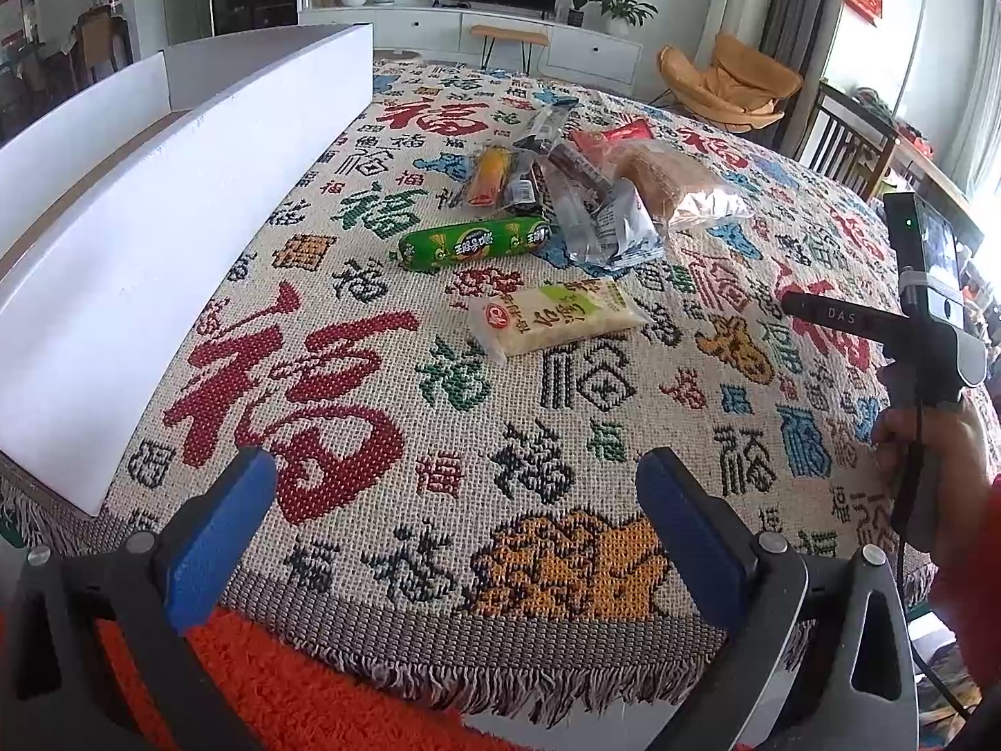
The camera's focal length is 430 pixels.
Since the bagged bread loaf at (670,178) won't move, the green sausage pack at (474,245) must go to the right in the image to meet it.
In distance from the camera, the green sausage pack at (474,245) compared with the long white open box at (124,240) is farther.
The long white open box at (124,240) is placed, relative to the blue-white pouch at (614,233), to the left in this shot.
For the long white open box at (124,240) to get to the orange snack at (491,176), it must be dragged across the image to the right.
